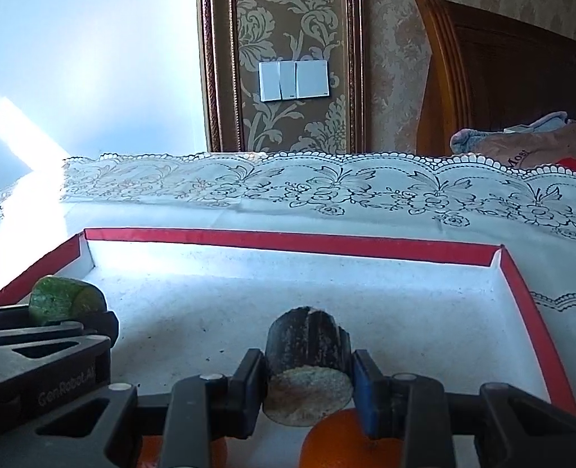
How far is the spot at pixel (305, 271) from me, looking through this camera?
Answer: Roughly 0.278 m from the viewpoint.
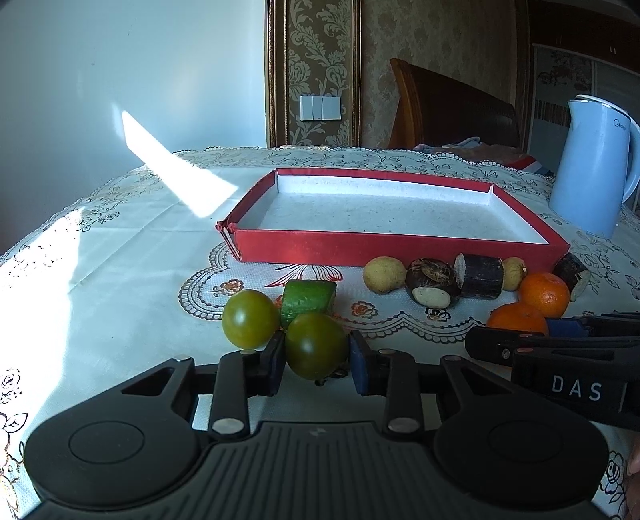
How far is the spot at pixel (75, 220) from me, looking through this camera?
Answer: Roughly 0.336 m from the viewpoint.
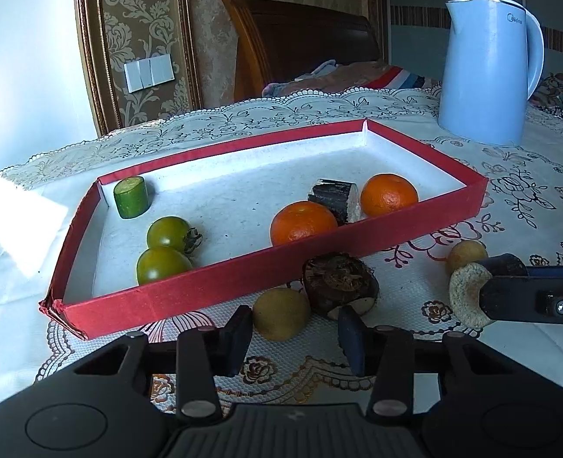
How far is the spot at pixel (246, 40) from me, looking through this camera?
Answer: Roughly 1.093 m from the viewpoint.
